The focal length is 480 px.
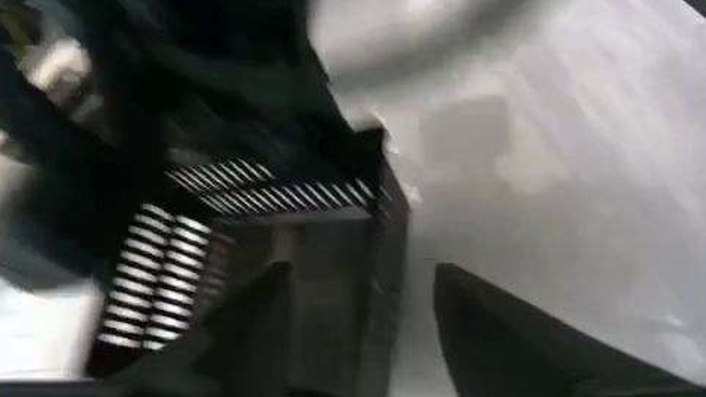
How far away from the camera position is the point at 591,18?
0.268 m

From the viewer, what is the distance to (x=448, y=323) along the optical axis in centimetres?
9.7

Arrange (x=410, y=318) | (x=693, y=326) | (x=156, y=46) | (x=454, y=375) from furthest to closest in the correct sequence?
(x=410, y=318) → (x=693, y=326) → (x=156, y=46) → (x=454, y=375)

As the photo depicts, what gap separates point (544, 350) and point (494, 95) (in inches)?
9.21

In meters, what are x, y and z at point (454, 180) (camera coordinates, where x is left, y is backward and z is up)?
(-0.056, -0.272, 0.010)

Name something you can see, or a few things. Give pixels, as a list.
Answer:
- basket wall (361, 300)

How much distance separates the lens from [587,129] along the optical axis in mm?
245

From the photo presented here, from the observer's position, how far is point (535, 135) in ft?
0.847

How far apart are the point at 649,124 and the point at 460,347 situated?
194 millimetres

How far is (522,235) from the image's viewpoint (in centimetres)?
24.3

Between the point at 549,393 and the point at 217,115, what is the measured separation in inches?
5.56

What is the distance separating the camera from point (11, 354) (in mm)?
449

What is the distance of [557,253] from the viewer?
0.231 m

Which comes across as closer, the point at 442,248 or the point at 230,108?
the point at 230,108

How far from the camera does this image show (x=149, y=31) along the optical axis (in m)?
0.138

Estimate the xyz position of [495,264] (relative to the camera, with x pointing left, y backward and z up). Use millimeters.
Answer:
(-71, -243, -33)

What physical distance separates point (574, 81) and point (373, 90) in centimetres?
11.2

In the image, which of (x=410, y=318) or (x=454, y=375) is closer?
(x=454, y=375)
